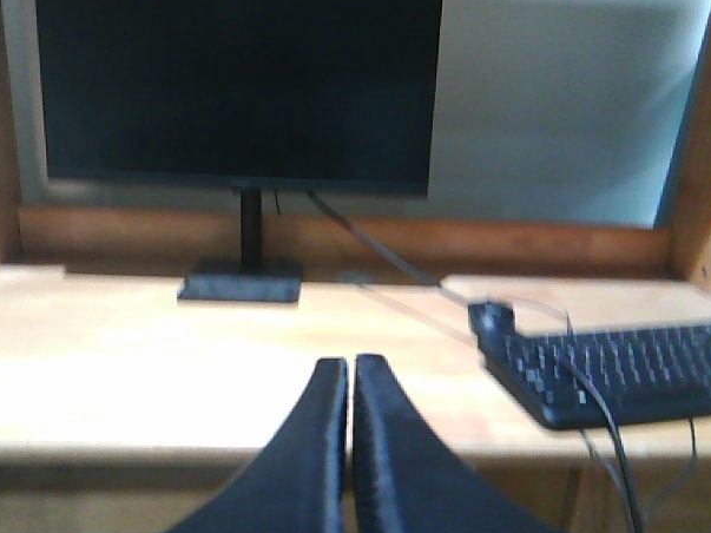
Input: Camera distance of pixel (460, 382)? A rough figure will do.
Output: Looks like 658 mm.
Input: Pixel (22, 281) closer than 2000 mm to the lens?
Output: Yes
Input: What depth does the camera see pixel (395, 517) at? A rough figure will do.
Output: Depth: 65 mm.
